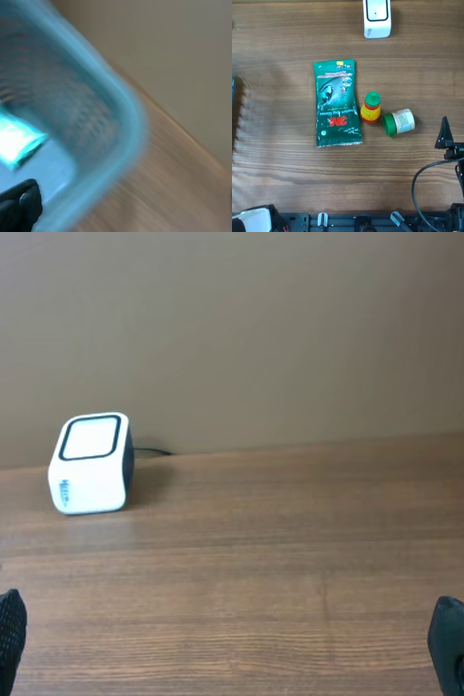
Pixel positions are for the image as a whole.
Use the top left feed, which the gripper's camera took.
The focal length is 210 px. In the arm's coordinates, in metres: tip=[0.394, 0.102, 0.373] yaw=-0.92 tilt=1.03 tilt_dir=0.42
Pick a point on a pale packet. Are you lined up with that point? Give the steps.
Pale packet: at (1, 136)
Spot straight below the gripper: (68, 225)
Gap right in the image ≈ -0.147 m
Gap up in the image ≈ 0.138 m
Image right, in the arm's axes = (cos(yaw), sin(yaw)) = (cos(-0.92), sin(-0.92)) = (0.606, -0.796)
Image up, in the arm's axes = (-sin(yaw), cos(yaw)) = (0.796, 0.606)
Move = gap right × image right + gap up × image up = -0.147 × (0.606, -0.796) + 0.138 × (0.796, 0.606) = (0.021, 0.201) m
Goal = tip + move = (0.394, 0.102) + (0.021, 0.201) = (0.415, 0.303) m
Distance to move = √(0.021² + 0.201²) = 0.202 m
Lined up (within 0.02 m)? 0.202 ≥ 0.02, so no
